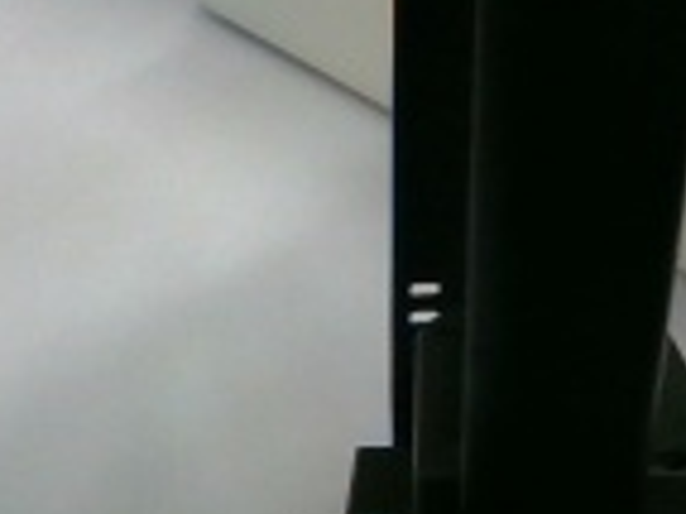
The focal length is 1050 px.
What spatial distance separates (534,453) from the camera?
0.067 metres

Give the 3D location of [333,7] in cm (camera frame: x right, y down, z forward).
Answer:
(-0.2, -7.8, 34.1)

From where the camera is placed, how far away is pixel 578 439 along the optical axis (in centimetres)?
6.7

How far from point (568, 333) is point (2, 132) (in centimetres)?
30.1

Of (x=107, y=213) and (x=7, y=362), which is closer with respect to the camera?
(x=7, y=362)

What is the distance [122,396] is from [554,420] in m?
0.207

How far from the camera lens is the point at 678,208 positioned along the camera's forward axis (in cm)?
6.2

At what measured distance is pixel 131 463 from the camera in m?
0.245

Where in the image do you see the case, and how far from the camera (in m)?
[549,261], 0.063 m

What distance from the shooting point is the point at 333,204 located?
1.046 feet

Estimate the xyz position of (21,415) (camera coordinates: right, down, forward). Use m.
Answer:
(-0.076, 0.038, 0.254)

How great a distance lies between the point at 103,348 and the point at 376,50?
0.432ft

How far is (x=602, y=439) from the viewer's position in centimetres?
6.7

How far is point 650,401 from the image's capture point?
0.219ft

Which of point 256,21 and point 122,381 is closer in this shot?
point 122,381

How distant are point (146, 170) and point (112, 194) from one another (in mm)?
15

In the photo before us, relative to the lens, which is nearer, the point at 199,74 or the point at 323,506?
the point at 323,506

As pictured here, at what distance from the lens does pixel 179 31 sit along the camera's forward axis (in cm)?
38.7
